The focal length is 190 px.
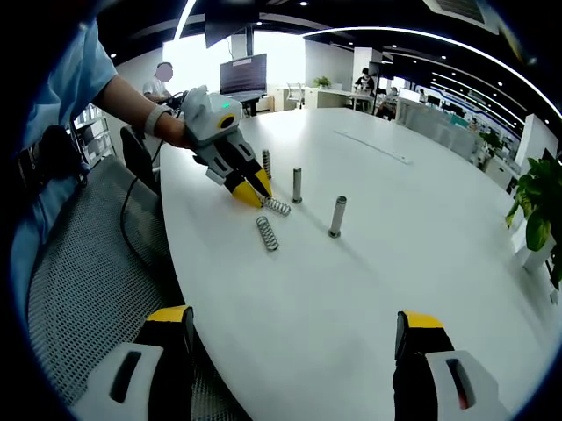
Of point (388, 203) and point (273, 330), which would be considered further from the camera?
point (388, 203)

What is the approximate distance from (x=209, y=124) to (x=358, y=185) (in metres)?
0.27

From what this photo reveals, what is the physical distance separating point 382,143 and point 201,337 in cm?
68.3

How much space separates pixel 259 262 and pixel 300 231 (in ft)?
0.23

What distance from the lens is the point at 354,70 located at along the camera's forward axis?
11.824ft

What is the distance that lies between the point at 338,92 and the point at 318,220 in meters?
3.77

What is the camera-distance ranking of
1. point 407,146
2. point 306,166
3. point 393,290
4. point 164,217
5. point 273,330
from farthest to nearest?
point 407,146 → point 306,166 → point 164,217 → point 393,290 → point 273,330

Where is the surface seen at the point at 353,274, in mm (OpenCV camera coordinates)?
(72, 59, 197)

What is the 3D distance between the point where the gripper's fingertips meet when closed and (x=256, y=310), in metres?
0.06

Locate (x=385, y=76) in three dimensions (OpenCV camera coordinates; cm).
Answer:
(178.8, -272.7, 229.8)

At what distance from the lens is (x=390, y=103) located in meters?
2.89

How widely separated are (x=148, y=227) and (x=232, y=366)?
254 millimetres

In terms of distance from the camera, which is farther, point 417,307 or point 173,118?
point 173,118

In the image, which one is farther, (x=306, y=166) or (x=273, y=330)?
(x=306, y=166)

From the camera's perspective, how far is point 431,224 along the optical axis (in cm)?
25.4

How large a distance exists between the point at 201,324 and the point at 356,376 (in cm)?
15.6

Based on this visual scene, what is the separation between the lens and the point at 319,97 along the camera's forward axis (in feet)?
10.24

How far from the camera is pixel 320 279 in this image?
0.20 meters

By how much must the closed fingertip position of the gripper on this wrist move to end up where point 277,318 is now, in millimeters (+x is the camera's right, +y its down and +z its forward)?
(-16, 30, 37)

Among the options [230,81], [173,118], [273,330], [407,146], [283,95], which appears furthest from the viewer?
[283,95]

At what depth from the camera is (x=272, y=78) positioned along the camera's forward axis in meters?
3.46

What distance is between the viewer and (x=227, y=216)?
0.27 metres

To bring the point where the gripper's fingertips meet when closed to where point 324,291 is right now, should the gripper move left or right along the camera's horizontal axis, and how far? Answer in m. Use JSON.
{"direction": "right", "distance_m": 0.033}

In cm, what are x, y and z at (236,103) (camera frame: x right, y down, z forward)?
(-7.0, -16.0, 20.4)

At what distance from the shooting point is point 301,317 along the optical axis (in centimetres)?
16.4

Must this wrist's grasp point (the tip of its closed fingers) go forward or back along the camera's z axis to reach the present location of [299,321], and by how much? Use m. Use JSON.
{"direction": "forward", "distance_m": 0.035}

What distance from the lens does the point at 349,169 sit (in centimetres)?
37.8
